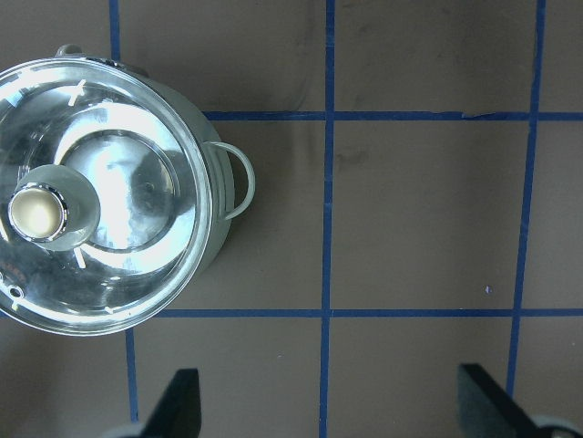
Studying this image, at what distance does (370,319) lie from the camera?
20.70 inches

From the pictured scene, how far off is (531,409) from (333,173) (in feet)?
1.323

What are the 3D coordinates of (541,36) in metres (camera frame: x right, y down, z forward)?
(0.277, -0.203, 0.474)

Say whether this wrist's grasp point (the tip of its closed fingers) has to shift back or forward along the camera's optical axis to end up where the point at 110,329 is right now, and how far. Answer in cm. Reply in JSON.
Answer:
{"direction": "forward", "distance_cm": 21.9}

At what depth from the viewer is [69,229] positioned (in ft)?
1.028

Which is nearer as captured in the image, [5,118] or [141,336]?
[5,118]

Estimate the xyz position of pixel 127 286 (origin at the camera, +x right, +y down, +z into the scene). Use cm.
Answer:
(-16.5, 6.9, 40.9)

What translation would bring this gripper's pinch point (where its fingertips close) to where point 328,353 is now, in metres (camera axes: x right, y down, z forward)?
(0.029, 0.114, 0.373)

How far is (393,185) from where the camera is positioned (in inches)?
19.67

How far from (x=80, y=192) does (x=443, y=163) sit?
1.255 ft

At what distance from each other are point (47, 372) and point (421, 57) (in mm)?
598

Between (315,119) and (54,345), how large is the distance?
429 millimetres

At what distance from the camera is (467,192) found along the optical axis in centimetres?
50.2

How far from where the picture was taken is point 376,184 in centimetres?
49.9

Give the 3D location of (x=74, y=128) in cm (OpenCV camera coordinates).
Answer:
(-21.3, -8.4, 40.2)

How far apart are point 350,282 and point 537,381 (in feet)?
0.918

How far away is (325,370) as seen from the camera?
0.536m

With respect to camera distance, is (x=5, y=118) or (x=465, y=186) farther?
(x=465, y=186)

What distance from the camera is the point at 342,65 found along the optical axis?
47.8 centimetres

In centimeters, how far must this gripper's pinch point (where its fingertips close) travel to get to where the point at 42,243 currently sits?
25.4

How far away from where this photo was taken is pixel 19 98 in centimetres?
36.7

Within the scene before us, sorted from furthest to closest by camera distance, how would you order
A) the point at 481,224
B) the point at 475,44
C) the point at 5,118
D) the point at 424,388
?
the point at 424,388, the point at 481,224, the point at 475,44, the point at 5,118

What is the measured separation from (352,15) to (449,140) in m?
0.180

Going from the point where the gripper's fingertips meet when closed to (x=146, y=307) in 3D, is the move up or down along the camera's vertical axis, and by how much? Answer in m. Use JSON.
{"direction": "down", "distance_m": 0.023}

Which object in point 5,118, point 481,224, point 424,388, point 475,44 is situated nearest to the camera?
point 5,118

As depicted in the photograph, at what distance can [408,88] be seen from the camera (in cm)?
48.2
